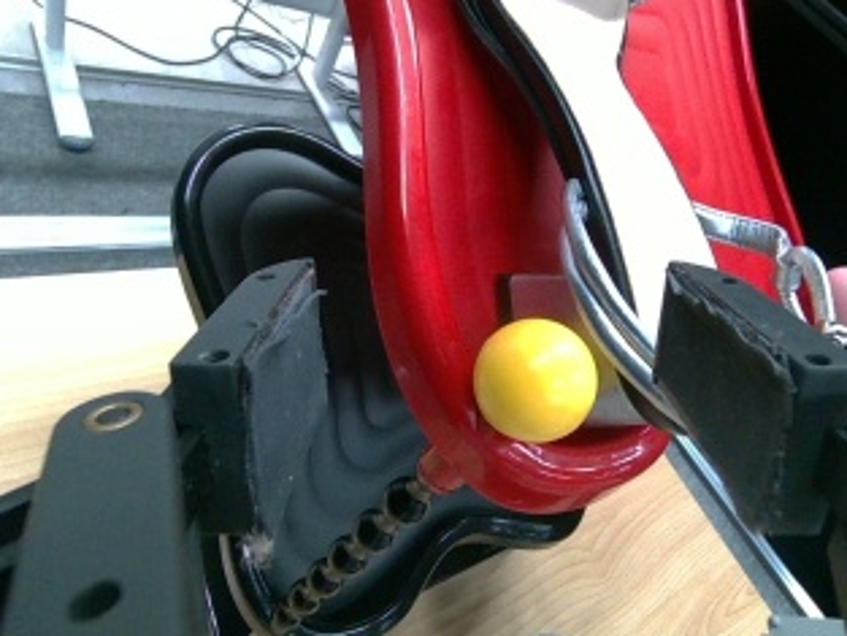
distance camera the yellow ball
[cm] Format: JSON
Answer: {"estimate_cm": 14.2}
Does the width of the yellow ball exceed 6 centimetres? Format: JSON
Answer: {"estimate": false}
